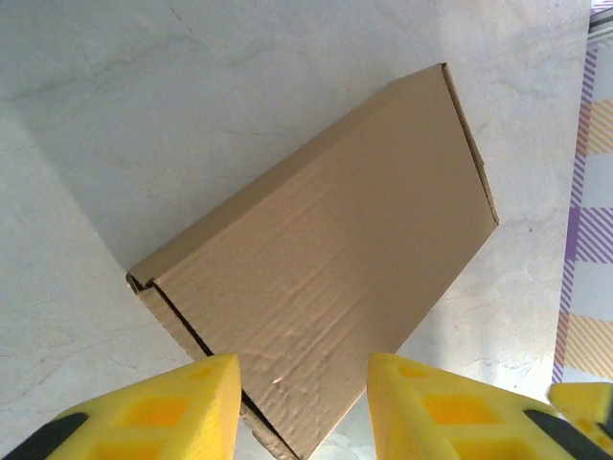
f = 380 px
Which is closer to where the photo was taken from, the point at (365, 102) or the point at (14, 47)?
point at (14, 47)
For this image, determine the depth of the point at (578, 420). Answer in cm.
25
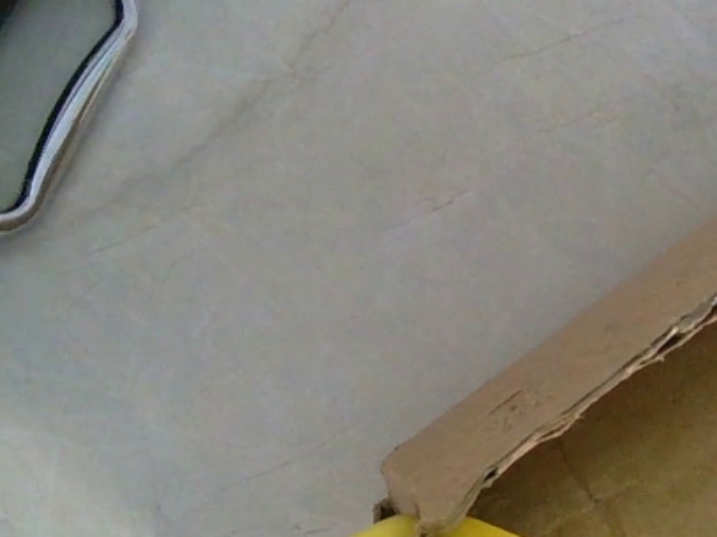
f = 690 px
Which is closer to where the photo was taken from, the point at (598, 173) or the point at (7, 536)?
point at (7, 536)
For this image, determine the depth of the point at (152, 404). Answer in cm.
23
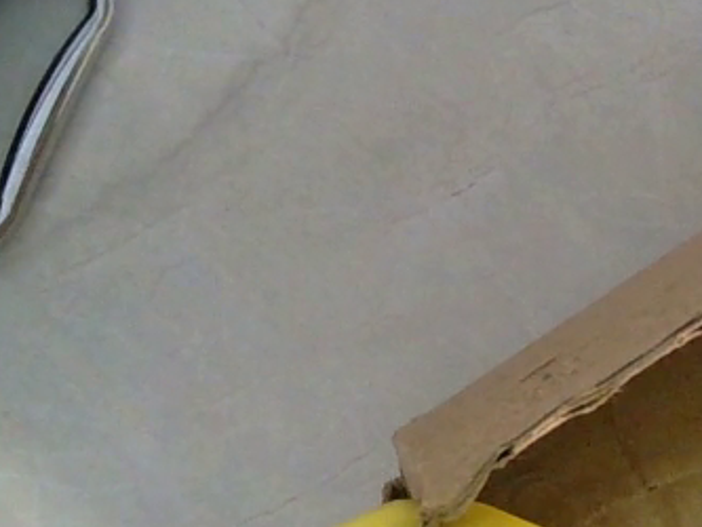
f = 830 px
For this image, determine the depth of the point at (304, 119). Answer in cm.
26
